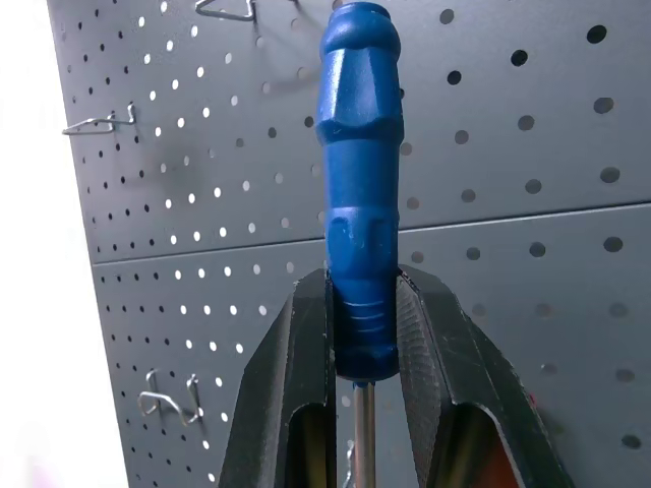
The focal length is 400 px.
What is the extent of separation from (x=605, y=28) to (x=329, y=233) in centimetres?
15.3

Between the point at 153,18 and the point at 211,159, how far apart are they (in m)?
0.115

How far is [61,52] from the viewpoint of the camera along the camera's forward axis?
13.64 inches

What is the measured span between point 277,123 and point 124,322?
23.3 centimetres

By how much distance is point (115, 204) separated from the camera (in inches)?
12.97

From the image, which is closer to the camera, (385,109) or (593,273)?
(385,109)

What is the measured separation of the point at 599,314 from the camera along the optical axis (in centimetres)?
16.7

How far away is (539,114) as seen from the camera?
0.560ft

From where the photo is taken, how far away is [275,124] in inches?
9.36

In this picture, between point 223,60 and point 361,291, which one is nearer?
point 361,291

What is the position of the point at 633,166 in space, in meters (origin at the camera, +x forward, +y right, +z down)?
(0.156, 0.124, -0.032)

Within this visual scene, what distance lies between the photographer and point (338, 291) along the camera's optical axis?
92 millimetres

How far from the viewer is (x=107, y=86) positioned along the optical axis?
1.044ft

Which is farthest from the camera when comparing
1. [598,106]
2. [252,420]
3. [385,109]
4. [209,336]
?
[209,336]

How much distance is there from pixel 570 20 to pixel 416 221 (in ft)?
0.347

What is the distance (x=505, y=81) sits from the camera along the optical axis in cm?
17.6

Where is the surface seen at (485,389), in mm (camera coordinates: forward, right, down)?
(61, 25, 22)

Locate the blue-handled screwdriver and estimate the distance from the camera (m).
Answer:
(360, 192), 0.089 m
